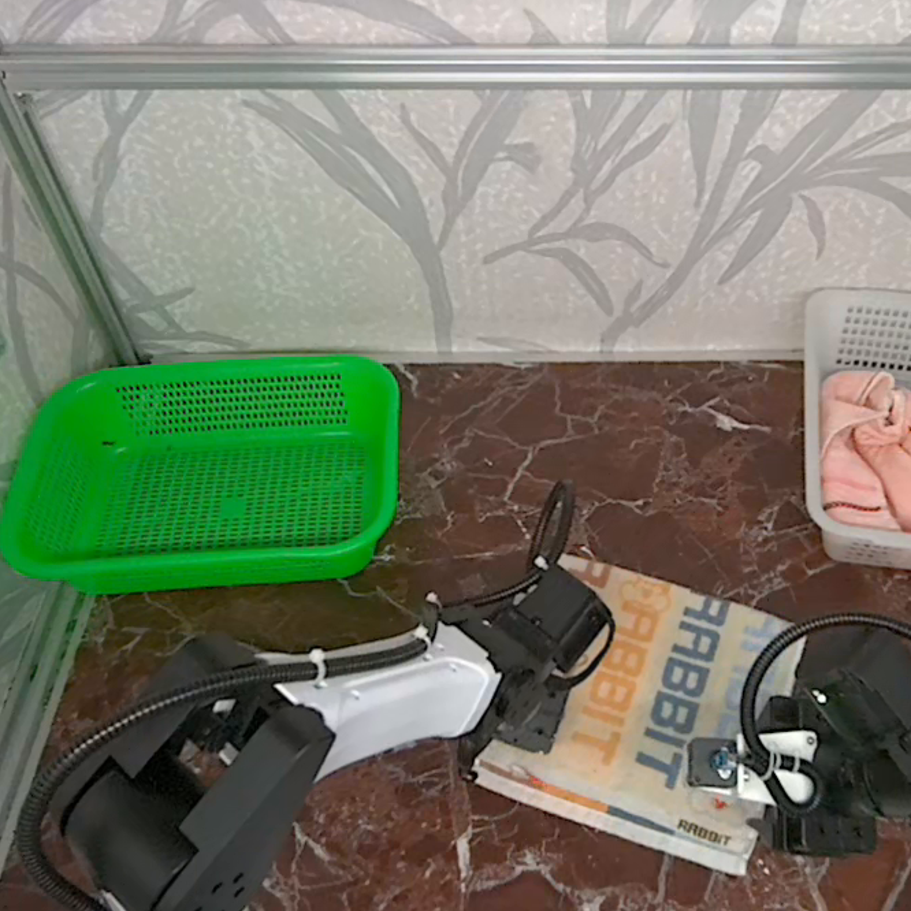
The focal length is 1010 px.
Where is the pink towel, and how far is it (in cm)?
(891, 461), 107.2 cm
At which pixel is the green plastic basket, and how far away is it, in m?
(131, 472), 1.136 m
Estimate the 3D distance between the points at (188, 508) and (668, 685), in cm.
54.9
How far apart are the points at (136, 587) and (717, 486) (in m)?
0.627
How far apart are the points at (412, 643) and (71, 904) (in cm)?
21.6
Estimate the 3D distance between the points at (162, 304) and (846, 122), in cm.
81.6
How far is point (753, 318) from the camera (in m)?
1.246
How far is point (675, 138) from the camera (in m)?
1.059
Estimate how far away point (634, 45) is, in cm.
97.8
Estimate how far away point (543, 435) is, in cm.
117.3
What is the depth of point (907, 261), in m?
1.189
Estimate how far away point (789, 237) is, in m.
1.158
